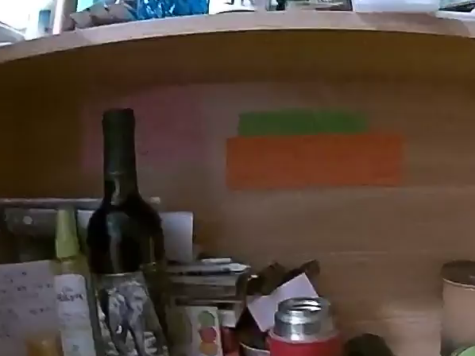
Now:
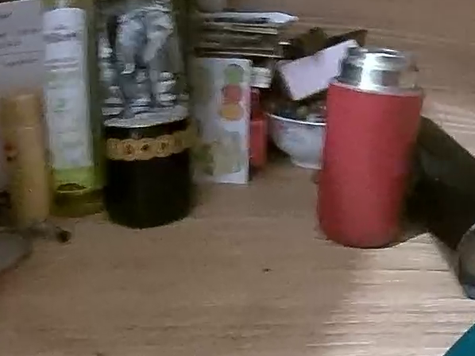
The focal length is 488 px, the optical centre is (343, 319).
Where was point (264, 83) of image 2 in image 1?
[232, 323]
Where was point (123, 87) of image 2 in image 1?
[117, 343]
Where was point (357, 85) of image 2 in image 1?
[288, 337]
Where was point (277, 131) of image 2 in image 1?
out of view
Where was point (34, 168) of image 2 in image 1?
out of view
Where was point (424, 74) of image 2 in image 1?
[377, 285]
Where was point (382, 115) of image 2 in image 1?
out of view
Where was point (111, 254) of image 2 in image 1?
out of view
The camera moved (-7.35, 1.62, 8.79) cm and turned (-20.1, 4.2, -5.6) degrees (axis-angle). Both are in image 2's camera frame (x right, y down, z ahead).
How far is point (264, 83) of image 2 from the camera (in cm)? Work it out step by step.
In image 1: (232, 323)
Lens distortion: too large to triangulate
Depth by eye ≈ 35.4 cm
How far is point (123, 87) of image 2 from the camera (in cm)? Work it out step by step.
In image 1: (117, 343)
Lens distortion: too large to triangulate
Depth by eye ≈ 25.5 cm
